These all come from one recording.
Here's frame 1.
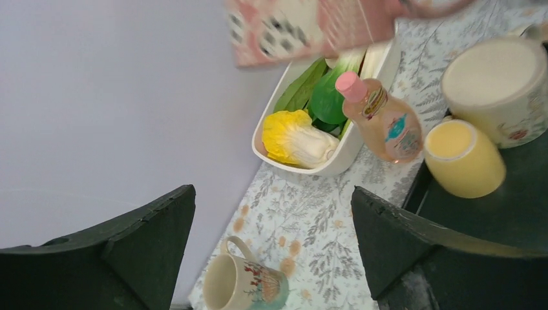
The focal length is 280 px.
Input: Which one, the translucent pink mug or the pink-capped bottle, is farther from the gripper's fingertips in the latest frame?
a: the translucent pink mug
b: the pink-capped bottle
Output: b: the pink-capped bottle
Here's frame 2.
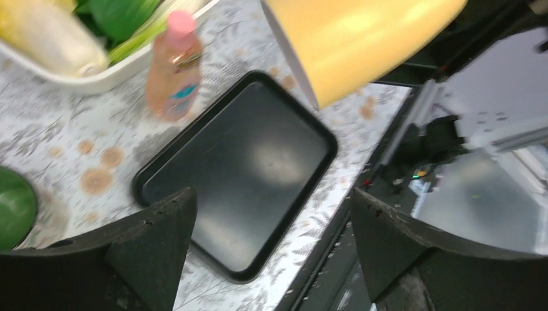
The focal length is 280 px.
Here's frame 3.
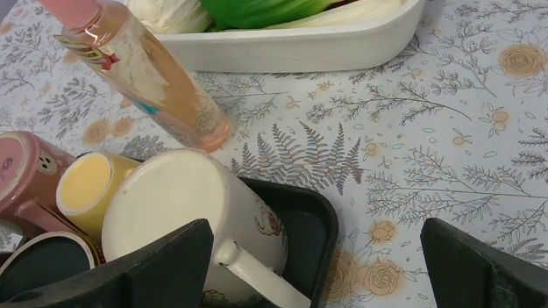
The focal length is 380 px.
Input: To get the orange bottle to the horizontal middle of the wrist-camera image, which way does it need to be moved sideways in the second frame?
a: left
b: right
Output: b: right
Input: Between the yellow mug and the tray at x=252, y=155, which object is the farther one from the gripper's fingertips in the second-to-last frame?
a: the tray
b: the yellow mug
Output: a: the tray
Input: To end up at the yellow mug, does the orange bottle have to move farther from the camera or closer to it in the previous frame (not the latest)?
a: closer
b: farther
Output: a: closer
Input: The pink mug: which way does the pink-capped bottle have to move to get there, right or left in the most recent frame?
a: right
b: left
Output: b: left
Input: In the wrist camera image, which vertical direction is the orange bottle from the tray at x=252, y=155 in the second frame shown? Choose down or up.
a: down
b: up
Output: b: up
